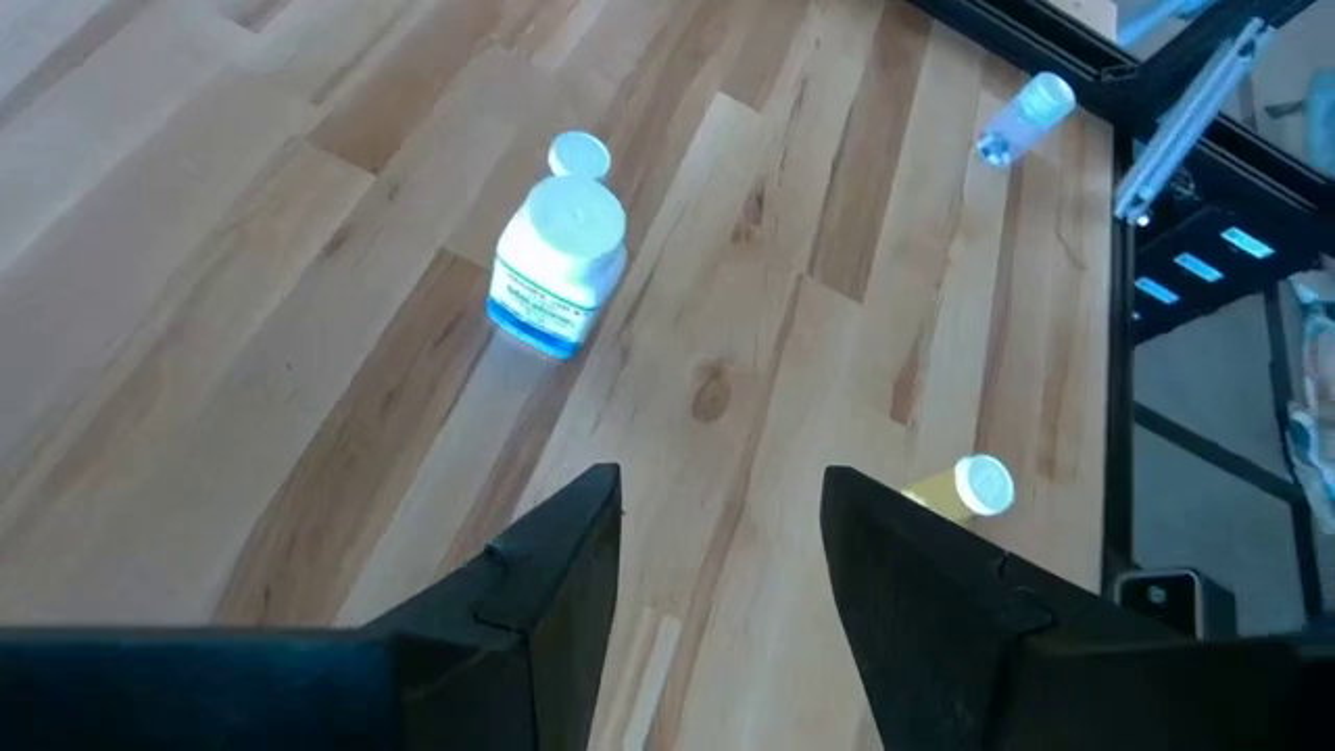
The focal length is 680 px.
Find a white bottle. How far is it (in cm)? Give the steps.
Pixel: (557, 268)
Edges: (515, 214), (620, 274)
Span in pixels = √((620 - 515)² + (274 - 214)²) = 121 px
Physical span ≈ 4.7 cm
Depth = focal length · physical span / span in pixels = 680 · 4.7 / 121 = 26.4 cm
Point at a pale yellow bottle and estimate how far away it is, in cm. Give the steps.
Pixel: (966, 491)
Edges: (949, 469), (973, 516)
Span in pixels = √((973 - 949)² + (516 - 469)²) = 53 px
Physical span ≈ 2.3 cm
Depth = focal length · physical span / span in pixels = 680 · 2.3 / 53 = 29.5 cm
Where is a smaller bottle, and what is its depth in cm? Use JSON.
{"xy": [1039, 105], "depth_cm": 45.3}
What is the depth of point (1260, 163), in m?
0.59
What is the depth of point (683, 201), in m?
0.39
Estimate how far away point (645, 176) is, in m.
0.39
